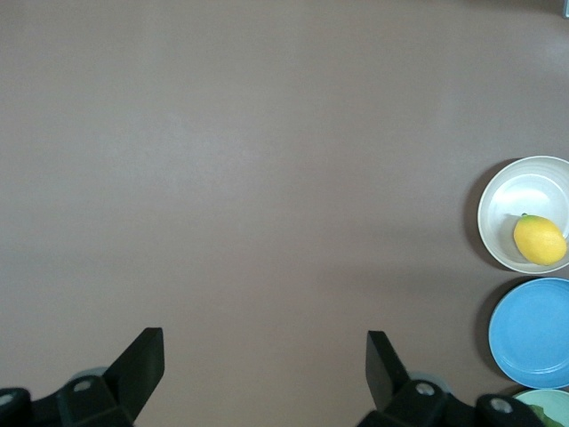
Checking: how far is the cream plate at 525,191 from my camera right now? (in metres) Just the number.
0.584

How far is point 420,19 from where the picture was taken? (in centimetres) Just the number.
57.6

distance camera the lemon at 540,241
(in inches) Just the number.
21.3

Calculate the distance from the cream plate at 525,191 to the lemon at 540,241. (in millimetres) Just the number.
93

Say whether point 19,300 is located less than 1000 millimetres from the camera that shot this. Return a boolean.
True

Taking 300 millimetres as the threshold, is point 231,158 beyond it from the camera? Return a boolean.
True

